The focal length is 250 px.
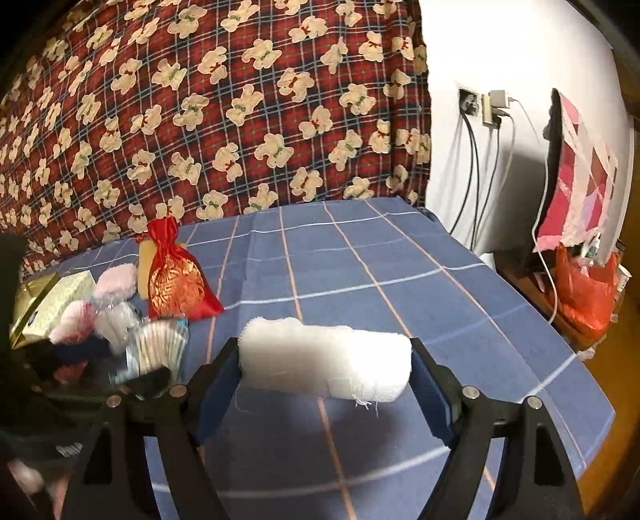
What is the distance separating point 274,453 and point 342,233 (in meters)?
0.318

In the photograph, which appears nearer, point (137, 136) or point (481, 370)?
point (481, 370)

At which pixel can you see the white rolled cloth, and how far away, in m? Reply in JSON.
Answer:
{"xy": [326, 354], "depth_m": 0.099}

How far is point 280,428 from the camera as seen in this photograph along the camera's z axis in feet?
0.461

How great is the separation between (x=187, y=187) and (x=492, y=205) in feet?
2.640

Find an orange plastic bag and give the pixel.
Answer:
[584, 292]

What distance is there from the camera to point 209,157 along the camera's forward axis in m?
0.404

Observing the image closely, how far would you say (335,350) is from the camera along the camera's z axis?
100 millimetres

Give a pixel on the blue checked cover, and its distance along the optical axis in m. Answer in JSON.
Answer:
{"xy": [360, 256], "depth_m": 0.320}

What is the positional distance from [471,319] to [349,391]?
0.179 metres

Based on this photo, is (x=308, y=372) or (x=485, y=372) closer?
(x=308, y=372)

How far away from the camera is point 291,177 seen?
46.5 cm

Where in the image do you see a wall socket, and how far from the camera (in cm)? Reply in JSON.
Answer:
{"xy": [470, 102], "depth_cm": 42.8}

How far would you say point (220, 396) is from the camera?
80 mm

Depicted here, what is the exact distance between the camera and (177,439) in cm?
4.8

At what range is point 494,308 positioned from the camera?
21.9 centimetres

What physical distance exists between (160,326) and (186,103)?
1.326 ft

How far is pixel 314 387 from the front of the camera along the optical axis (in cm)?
9.8

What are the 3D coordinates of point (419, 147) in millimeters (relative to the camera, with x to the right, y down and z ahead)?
(205, -274, 445)

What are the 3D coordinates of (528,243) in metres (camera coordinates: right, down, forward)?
(0.602, -0.094, 0.529)

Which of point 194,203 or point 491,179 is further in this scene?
point 491,179
